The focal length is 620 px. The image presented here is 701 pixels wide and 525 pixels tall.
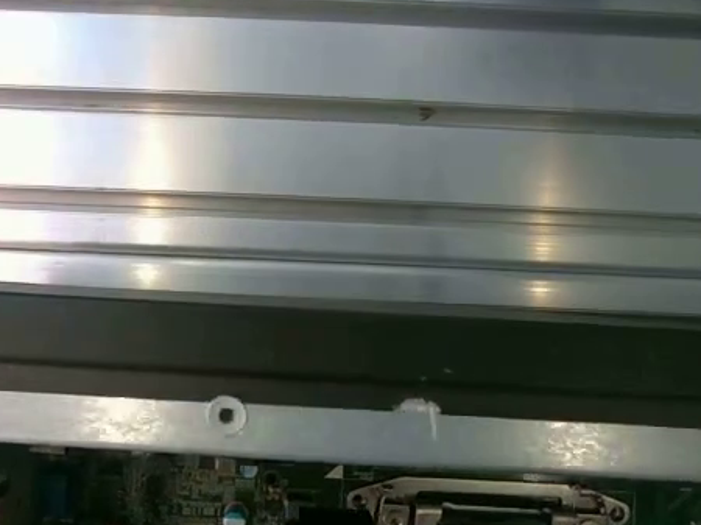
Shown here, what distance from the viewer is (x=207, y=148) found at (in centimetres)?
24.3

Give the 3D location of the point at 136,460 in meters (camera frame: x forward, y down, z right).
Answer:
(0.218, 0.073, -0.079)

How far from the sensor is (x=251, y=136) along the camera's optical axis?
246mm

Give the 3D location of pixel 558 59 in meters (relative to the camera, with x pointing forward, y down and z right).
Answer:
(0.259, -0.081, 0.083)

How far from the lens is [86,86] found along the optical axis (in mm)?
235

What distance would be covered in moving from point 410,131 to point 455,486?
0.456 feet

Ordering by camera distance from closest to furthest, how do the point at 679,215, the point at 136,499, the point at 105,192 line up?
the point at 136,499
the point at 105,192
the point at 679,215

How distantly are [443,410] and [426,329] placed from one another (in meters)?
0.010

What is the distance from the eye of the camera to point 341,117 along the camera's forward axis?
252 mm

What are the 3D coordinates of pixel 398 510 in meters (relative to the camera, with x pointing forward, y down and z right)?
(0.220, 0.090, 0.017)

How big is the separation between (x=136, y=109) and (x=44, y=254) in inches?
2.67

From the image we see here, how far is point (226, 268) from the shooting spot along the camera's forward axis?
0.805 ft

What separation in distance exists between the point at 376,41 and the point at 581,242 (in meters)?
0.115

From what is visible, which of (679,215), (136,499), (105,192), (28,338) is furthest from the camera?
(679,215)

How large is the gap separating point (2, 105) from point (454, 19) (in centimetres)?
18.2

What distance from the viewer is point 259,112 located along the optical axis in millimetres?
248

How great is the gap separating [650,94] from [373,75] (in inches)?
4.44

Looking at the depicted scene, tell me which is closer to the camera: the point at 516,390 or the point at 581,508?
the point at 516,390

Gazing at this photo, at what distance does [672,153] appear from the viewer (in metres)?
0.262

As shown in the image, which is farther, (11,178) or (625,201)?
(625,201)

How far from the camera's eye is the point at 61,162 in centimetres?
23.3

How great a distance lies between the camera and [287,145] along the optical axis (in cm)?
24.8
